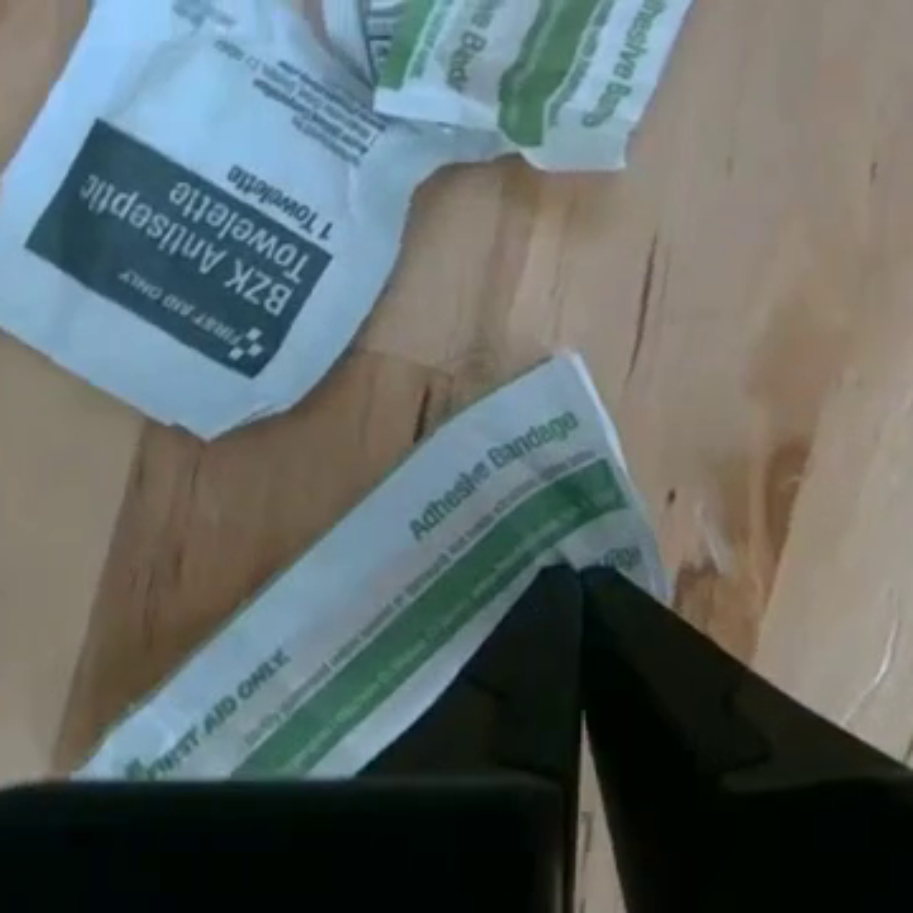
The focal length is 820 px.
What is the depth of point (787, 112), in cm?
9.6
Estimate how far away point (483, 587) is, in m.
0.100
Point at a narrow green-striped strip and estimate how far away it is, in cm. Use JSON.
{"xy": [582, 495], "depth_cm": 9.9}
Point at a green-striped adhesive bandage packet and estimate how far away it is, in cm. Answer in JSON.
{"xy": [536, 72], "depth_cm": 9.4}
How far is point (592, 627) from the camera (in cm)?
8.8
